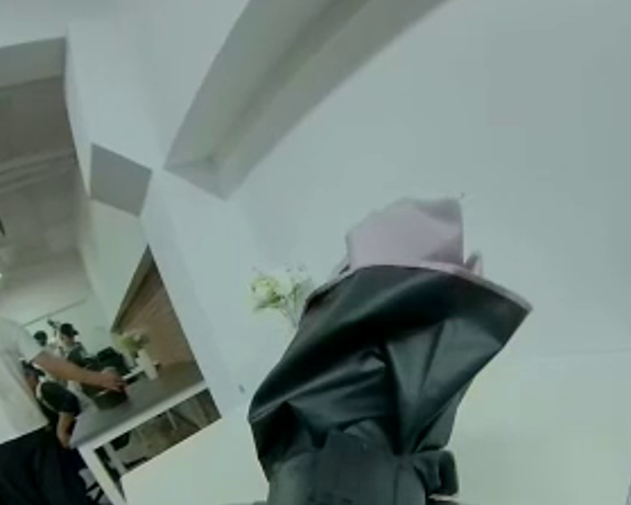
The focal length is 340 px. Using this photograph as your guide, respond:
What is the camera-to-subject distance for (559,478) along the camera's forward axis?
0.219m

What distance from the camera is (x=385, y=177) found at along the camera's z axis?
0.628m

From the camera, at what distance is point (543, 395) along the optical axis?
14.11 inches

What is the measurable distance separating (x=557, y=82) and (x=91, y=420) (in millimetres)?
2147

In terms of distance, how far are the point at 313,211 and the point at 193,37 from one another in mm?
478

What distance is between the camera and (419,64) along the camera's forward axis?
52.1 centimetres

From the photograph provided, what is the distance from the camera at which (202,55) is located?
705 millimetres

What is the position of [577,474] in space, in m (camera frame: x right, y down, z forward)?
(0.240, 0.188, 0.213)

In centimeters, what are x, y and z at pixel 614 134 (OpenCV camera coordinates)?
(35.5, -16.5, 33.7)

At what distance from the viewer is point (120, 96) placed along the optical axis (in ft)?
3.425

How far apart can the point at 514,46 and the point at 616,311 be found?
0.383m

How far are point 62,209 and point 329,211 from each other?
5.037m

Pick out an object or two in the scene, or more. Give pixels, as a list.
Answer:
- umbrella (362, 411)

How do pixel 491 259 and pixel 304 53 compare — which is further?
pixel 304 53

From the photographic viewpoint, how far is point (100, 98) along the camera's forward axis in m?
1.009

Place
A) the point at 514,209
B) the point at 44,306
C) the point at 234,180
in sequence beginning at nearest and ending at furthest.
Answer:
the point at 514,209 < the point at 234,180 < the point at 44,306

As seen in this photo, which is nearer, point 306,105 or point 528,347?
point 528,347

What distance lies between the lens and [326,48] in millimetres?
655
